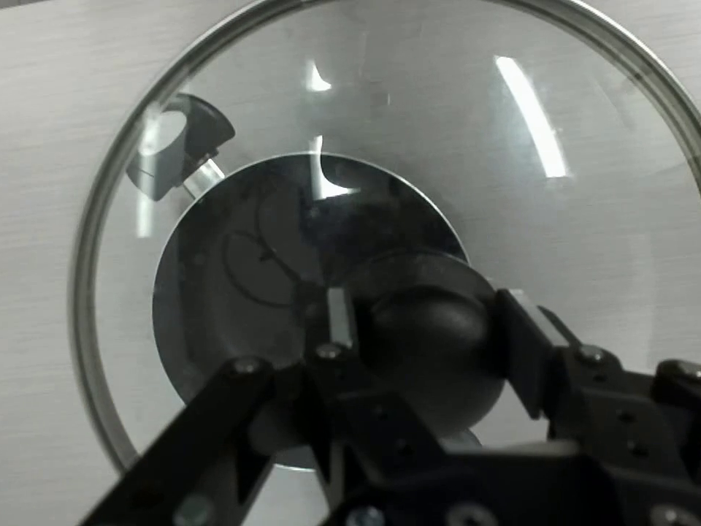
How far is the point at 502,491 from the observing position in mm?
90

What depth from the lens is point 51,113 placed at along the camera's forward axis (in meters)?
0.473

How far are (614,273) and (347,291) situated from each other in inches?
15.22

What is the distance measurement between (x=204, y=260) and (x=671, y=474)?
0.538 ft

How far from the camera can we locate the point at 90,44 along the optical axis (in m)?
0.460

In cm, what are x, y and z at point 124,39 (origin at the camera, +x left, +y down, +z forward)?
(19.7, -19.5, 45.8)

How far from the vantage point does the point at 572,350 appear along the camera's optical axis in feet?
0.431

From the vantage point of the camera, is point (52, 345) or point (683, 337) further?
point (52, 345)

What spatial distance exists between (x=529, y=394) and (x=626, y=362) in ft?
1.335

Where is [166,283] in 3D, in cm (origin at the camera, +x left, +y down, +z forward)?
(7.2, 0.8, 20.7)

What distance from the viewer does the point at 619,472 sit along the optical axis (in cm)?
8.6

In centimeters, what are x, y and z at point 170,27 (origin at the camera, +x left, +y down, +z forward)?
(15.5, -20.3, 45.5)

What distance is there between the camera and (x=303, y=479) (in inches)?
21.68

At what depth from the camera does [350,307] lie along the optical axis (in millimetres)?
150

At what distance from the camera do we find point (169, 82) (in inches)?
7.76

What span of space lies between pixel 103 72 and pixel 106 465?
0.396 metres

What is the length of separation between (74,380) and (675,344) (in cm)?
57.2

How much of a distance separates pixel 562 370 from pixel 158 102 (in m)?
0.165

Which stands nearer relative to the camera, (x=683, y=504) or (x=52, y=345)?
(x=683, y=504)

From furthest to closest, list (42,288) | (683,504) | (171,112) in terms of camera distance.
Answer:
(42,288), (171,112), (683,504)

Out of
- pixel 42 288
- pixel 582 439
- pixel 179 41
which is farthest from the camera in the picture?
pixel 42 288

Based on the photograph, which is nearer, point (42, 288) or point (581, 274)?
point (581, 274)

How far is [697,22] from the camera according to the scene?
1.451ft
